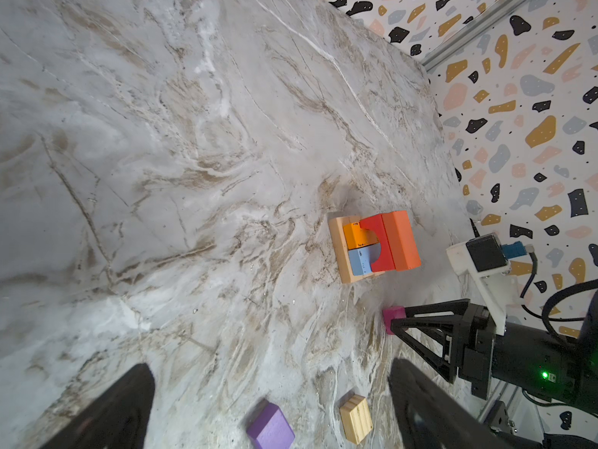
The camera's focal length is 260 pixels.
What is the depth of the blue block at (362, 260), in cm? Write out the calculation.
Physical size ≈ 3.3 cm
Opposite edges: (350, 264), (378, 257)
Size in pixels = √((378 − 350)² + (264 − 257)²) = 29 px
Distance = focal length × physical size ÷ size in pixels = 260 × 3.3 ÷ 29 = 29.6 cm
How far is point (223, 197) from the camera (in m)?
0.248
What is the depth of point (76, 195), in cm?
18.1
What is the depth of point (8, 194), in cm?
16.1
